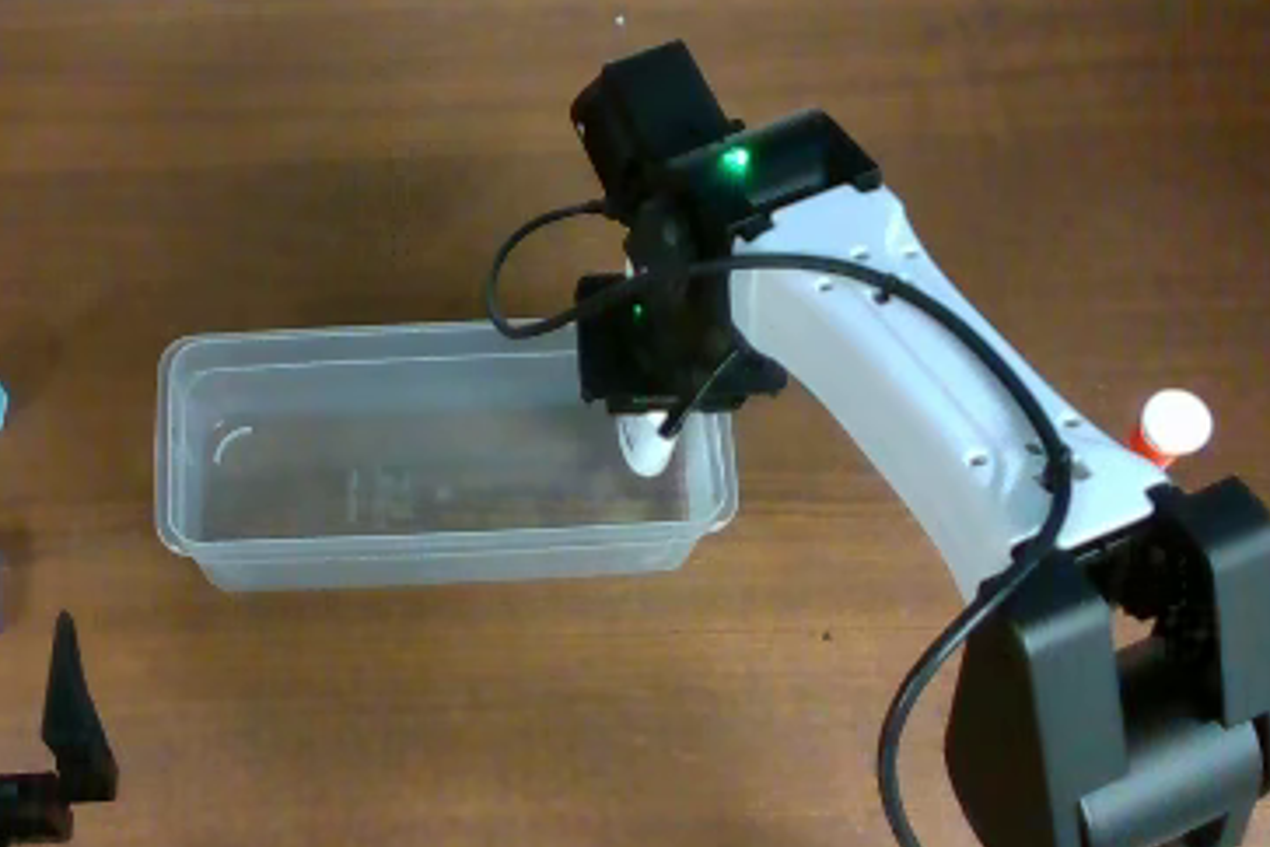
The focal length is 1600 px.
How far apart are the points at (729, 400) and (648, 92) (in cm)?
18.4
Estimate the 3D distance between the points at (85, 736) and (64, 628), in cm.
6.9
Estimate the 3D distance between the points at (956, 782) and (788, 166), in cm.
23.8
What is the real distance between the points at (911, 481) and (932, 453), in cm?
2.5
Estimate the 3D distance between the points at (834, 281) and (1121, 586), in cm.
14.4
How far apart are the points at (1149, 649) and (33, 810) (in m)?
0.46
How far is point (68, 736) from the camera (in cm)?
70.7
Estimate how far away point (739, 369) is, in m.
0.79
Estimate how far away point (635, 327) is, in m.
0.77
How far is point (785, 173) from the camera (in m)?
0.61
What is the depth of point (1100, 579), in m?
0.51
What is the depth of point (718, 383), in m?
0.79
